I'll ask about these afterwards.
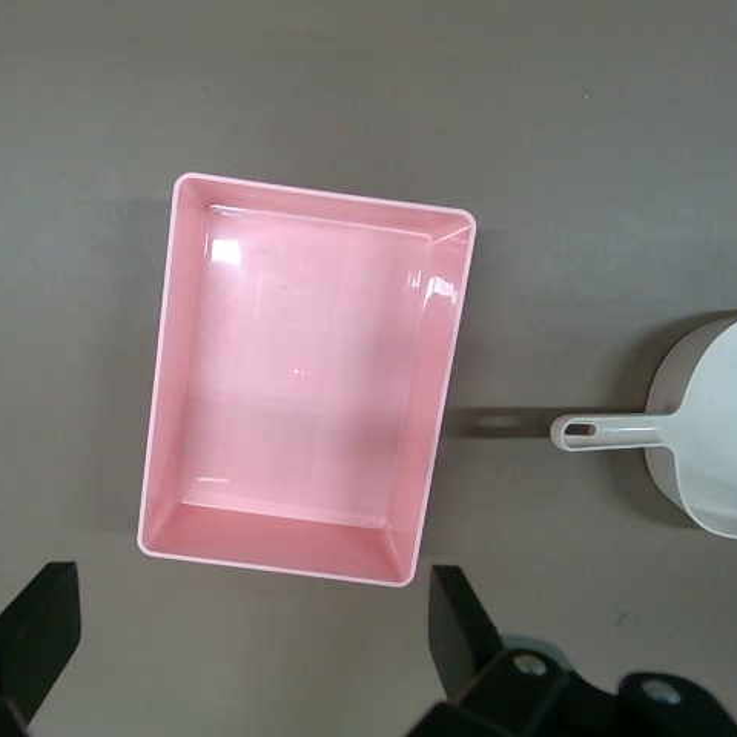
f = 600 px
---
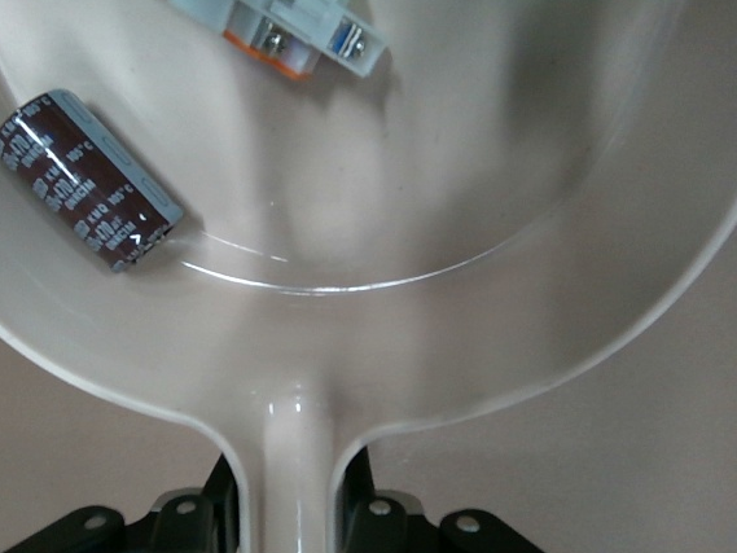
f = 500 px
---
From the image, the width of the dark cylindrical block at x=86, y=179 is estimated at 0.028 m.
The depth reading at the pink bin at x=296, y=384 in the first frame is 0.588 m.
